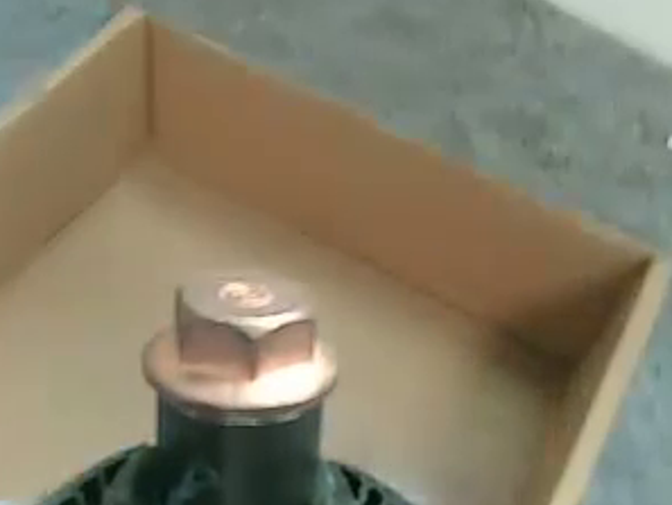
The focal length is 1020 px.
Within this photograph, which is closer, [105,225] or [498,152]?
[105,225]

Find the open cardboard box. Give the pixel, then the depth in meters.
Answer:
[399,150], 0.249 meters

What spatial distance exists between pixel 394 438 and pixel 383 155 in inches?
2.74

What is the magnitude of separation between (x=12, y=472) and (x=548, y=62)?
0.221 meters

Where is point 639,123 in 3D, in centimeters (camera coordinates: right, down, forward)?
(9.8, -4.2, 33.7)

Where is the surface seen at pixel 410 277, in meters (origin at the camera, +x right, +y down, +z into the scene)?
(0.020, 0.007, 0.275)

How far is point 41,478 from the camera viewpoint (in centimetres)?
22.9

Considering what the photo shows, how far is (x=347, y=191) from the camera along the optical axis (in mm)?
266

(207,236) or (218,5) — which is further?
(218,5)

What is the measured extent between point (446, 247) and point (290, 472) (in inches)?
6.59

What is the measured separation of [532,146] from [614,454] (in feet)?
0.351

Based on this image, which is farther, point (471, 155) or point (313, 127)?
point (471, 155)

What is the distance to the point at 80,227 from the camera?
27.5cm

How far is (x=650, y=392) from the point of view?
27.1cm

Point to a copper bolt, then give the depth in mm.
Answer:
[243,349], 92 mm

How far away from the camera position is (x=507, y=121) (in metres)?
0.329

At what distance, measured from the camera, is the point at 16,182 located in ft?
0.794

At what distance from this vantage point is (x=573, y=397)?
0.796 feet

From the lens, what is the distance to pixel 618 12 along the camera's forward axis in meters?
0.359
